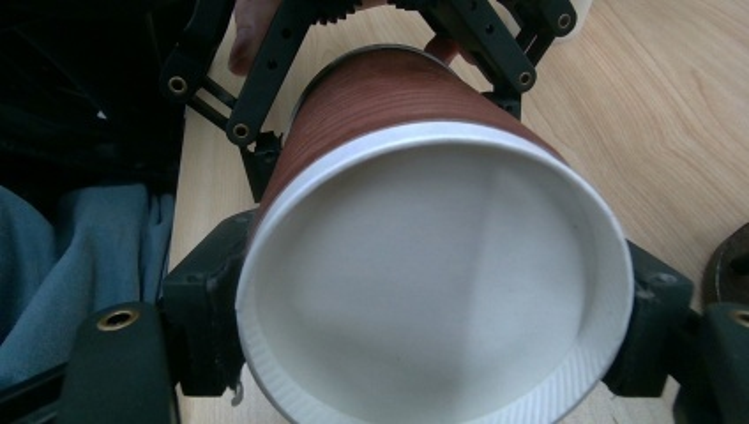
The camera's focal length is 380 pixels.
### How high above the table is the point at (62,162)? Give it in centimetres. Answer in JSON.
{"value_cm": 2.5}

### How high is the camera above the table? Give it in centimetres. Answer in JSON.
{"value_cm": 19.1}

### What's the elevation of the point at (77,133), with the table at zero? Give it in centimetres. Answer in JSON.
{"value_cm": 3.1}

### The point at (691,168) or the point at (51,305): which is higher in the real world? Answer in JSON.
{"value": "point at (51,305)"}

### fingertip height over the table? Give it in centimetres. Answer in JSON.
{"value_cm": 9.2}

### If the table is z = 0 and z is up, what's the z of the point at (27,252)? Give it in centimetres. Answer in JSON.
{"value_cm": 5.1}

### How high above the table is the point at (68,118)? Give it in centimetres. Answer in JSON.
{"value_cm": 3.9}

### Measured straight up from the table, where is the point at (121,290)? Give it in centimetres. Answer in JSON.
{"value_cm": 2.6}

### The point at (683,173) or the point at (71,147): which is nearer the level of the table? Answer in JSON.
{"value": "point at (683,173)"}

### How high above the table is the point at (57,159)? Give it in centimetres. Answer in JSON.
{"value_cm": 2.9}

